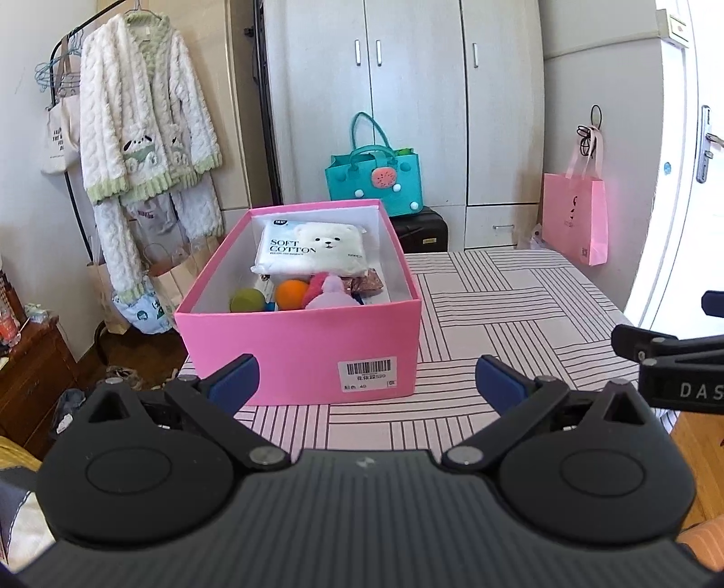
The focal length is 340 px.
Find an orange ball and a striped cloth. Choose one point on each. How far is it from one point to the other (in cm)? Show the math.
Orange ball: pixel (290, 292), depth: about 39.0 cm
Striped cloth: pixel (526, 309), depth: about 41.6 cm
Offset in the image plane: about 30.5 cm
Depth offset = 41.6 - 39.0 = 2.6 cm
Distance = sqrt(offset in the image plane^2 + depth offset^2) = sqrt(30.5^2 + 2.6^2) = 30.6 cm
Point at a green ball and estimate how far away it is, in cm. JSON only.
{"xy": [247, 299], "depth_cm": 38.2}
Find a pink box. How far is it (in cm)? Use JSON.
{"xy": [302, 352], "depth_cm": 26.1}
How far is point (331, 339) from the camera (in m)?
0.256
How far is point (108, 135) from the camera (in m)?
0.655
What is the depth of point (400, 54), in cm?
97.5
